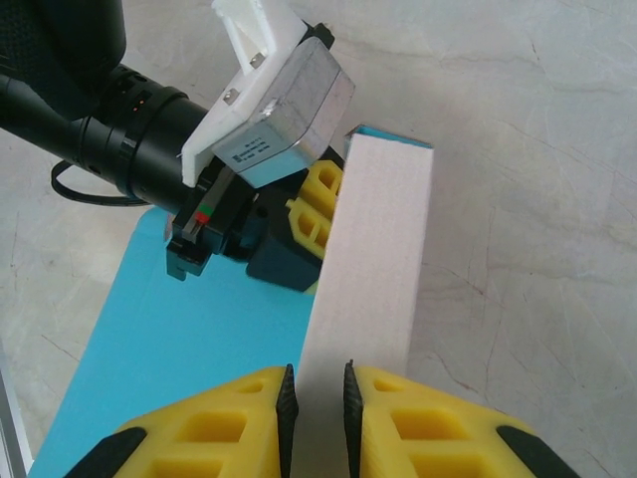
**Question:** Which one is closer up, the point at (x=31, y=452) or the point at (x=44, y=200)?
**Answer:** the point at (x=31, y=452)

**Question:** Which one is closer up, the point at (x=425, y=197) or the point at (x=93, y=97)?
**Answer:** the point at (x=425, y=197)

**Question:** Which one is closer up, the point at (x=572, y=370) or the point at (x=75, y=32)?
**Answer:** the point at (x=75, y=32)

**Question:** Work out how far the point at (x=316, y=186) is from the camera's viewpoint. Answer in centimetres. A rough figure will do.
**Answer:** roughly 19 cm

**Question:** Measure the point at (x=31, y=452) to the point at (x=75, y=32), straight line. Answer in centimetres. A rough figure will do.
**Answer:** roughly 25 cm

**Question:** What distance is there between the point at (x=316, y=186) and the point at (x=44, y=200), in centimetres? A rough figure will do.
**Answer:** roughly 27 cm

